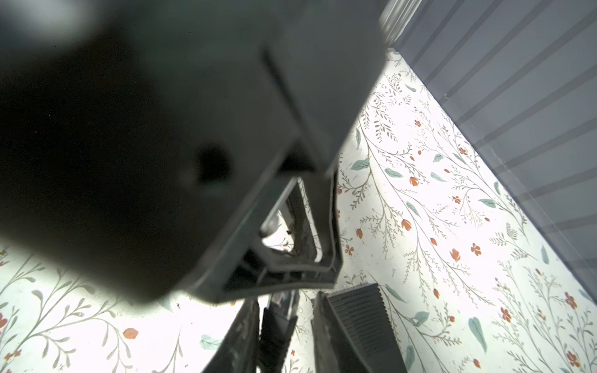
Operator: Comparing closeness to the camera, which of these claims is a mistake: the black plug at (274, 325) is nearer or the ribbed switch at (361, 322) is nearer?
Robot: the ribbed switch is nearer
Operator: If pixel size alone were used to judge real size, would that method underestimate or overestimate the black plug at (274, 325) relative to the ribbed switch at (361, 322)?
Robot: overestimate
